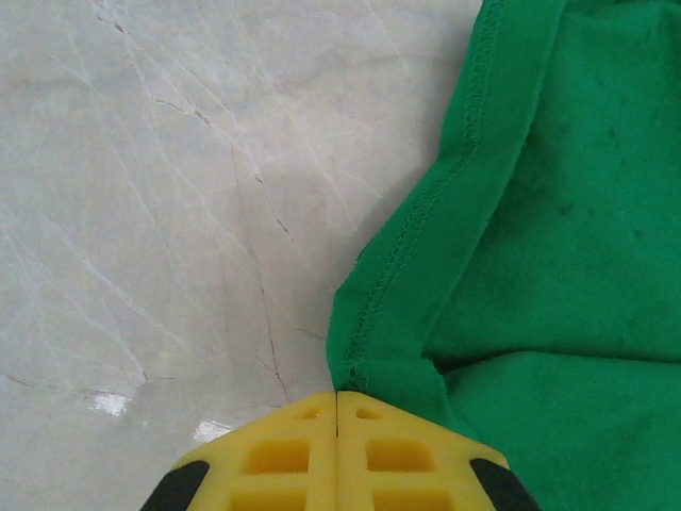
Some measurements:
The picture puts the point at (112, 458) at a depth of 12.8 cm.
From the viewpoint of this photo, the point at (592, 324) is 14.6 cm away.
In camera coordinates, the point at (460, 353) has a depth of 13.8 cm.
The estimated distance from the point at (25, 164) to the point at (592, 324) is 18.6 cm.
